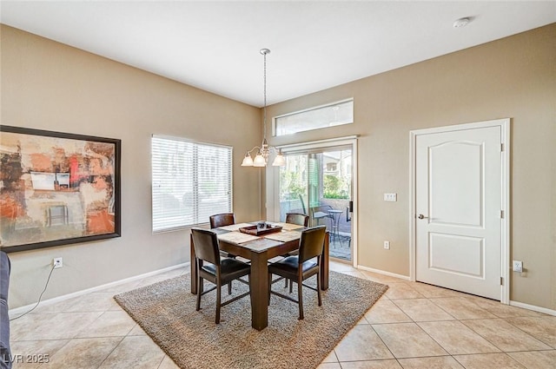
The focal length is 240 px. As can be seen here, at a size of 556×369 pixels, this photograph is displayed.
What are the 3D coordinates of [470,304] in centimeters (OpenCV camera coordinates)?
(220, 137, 276)

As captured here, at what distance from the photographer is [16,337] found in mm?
2174

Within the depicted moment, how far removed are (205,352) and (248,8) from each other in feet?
10.1

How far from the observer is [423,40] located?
2.81 metres

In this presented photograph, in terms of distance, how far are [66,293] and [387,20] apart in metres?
4.73

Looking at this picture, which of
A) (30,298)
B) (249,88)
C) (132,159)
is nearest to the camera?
(30,298)

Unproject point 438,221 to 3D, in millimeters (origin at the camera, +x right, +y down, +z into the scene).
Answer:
(2125, 495, 3203)

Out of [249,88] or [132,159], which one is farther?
[249,88]

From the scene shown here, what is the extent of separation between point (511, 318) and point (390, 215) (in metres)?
1.60

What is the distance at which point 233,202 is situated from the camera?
479cm

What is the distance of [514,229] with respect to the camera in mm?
2705

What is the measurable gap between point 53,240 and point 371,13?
165 inches

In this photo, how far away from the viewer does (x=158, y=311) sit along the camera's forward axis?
8.52 feet

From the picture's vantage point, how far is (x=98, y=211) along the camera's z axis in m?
3.10

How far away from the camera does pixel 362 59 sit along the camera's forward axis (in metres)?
3.24

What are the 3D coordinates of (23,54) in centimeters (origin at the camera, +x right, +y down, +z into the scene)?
(-275, -141, 261)

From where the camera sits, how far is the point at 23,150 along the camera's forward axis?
259 centimetres

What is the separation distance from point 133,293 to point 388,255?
3.50 m

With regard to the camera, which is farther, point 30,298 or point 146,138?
point 146,138

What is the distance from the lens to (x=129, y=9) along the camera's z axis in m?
2.30

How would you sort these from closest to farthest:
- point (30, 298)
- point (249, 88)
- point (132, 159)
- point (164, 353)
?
point (164, 353) → point (30, 298) → point (132, 159) → point (249, 88)

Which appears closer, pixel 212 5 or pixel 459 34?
pixel 212 5

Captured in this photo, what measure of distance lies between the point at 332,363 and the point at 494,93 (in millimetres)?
3362
